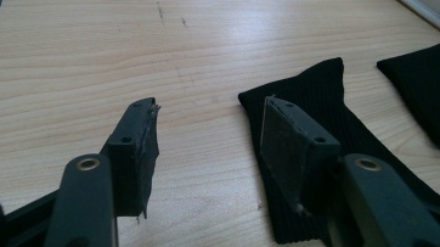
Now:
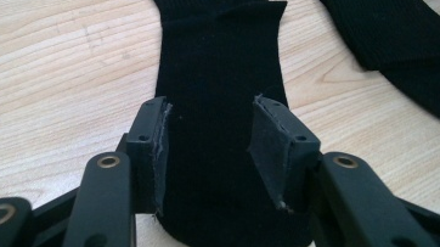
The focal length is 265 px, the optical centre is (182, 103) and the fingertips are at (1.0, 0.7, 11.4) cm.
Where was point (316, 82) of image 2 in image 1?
[392, 151]
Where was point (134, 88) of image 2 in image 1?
[224, 130]
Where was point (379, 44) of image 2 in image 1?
out of view
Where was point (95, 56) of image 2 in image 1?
[187, 96]
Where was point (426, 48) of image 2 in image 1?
out of view
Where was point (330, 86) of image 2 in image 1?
[406, 158]
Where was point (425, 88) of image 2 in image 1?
out of view
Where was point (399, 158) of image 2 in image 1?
out of view
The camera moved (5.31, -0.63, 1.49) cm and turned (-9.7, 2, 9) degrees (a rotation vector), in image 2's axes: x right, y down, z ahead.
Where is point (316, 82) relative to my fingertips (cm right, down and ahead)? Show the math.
In image 1: (392, 151)
Lens distortion: small
With the camera's turn undone = (392, 151) rotated by (9.7, -2, -9) degrees = (378, 74)
Disparity in x = 378 − 316 = 62 px
Pixels from centre = 378 − 182 = 196 px
Depth = (focal length × move right − pixels from centre × move ahead) ÷ disparity = (265 × 5.31 − 196 × 1.49) ÷ 62 = (1407.15 − 292.04) ÷ 62 = 1115.11 ÷ 62 = 18.0 cm
Right of the camera = (x − centre x) × depth ÷ focal length = (316 − 182) × 18.0 ÷ 265 = 9.1 cm
Down from the camera = (y − centre y) × depth ÷ focal length = (82 − 103) × 18.0 ÷ 265 = -1.4 cm
Offset = (right, down, depth) − fingertips = (9.1, -1.4, 18.0) − (1.0, 0.7, 11.4) = (8.1, -2.1, 6.6) cm
Between the fingers? no
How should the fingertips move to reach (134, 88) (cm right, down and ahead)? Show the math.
In image 1: (224, 130)
Lens distortion: small
With the camera's turn undone = (224, 130) rotated by (9.7, -2, -9) degrees = (215, 79)
Disparity in x = 215 − 134 = 81 px
Pixels from centre = 215 − 182 = 33 px
Depth = (focal length × move right − pixels from centre × move ahead) ÷ disparity = (265 × 5.31 − 33 × 1.49) ÷ 81 = (1407.15 − 49.17) ÷ 81 = 1357.98 ÷ 81 = 16.8 cm
Right of the camera = (x − centre x) × depth ÷ focal length = (134 − 182) × 16.8 ÷ 265 = -3.0 cm
Down from the camera = (y − centre y) × depth ÷ focal length = (88 − 103) × 16.8 ÷ 265 = -1.0 cm
Offset = (right, down, depth) − fingertips = (-3.0, -1.0, 16.8) − (1.0, 0.7, 11.4) = (-4.0, -1.7, 5.4) cm
Between the fingers? no
